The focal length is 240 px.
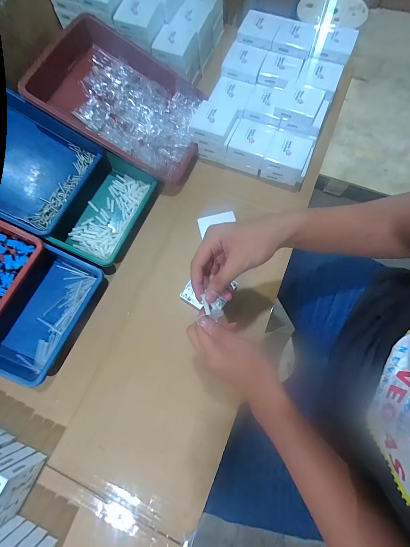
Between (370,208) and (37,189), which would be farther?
(37,189)

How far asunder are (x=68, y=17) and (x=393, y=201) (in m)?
0.82

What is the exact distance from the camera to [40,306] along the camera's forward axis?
0.47 metres

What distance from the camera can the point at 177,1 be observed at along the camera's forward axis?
21.88 inches

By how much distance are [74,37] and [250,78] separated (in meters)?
0.37

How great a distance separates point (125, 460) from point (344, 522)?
1.074 ft

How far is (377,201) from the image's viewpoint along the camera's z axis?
0.34 metres

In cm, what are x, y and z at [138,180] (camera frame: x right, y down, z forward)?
(-15.6, -21.7, 56.7)

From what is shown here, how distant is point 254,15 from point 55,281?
73.0 centimetres

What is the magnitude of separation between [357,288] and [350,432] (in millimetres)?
230

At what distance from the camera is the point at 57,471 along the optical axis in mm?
414

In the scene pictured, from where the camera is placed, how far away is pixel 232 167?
0.59m

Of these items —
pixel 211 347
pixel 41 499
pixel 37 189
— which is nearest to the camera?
pixel 211 347

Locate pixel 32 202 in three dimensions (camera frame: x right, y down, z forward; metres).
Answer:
(-0.354, -0.146, 0.496)

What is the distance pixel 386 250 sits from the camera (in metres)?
0.35

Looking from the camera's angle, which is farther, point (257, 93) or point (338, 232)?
point (257, 93)

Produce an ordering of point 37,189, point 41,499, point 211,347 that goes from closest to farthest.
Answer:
point 211,347 → point 41,499 → point 37,189

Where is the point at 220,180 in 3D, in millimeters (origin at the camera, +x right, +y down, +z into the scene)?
(37, -226, 589)

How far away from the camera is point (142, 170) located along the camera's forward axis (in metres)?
0.54

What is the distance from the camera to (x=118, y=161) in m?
0.54

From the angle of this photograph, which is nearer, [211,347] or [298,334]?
[211,347]

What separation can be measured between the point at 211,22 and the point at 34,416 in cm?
96.7

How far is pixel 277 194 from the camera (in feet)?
1.86
